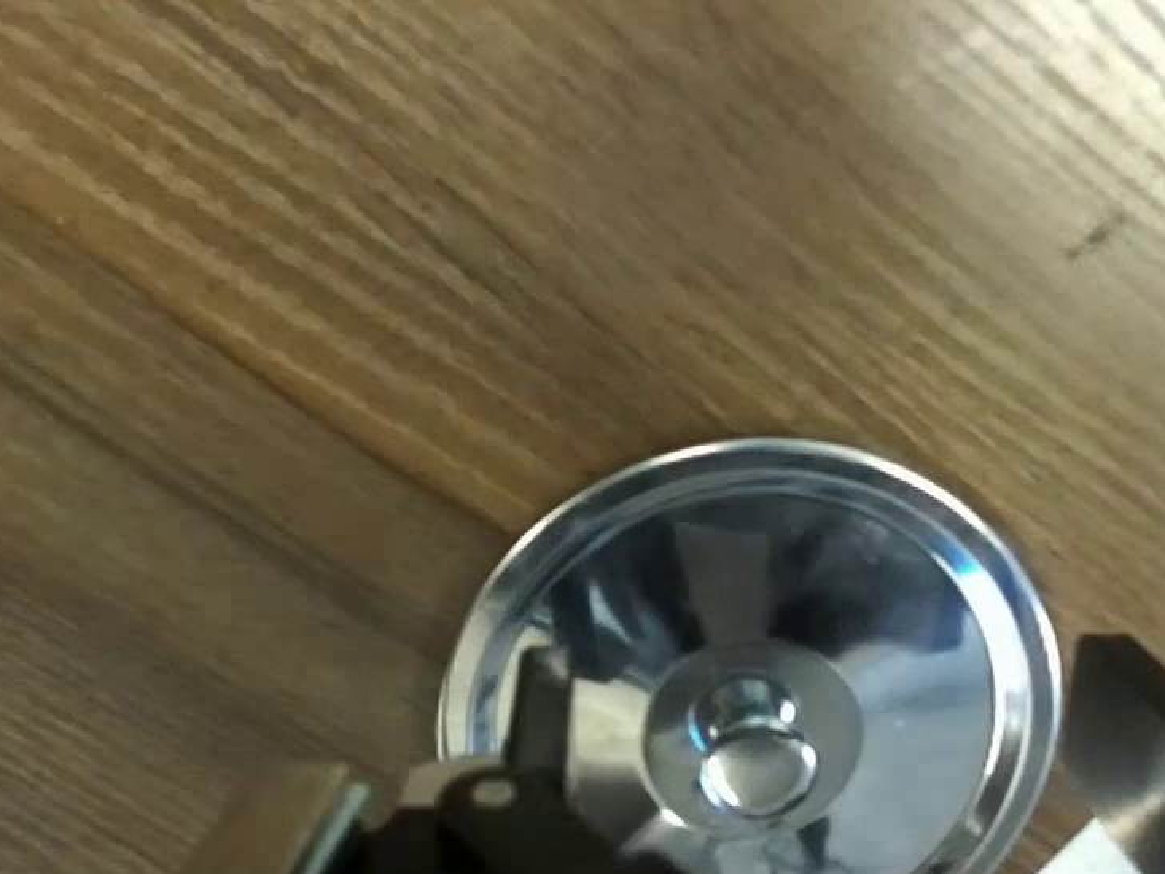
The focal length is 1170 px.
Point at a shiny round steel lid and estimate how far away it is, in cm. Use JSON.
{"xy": [790, 610], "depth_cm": 17.7}
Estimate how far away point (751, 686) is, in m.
0.180
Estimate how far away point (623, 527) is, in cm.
17.2
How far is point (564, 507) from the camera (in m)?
0.170
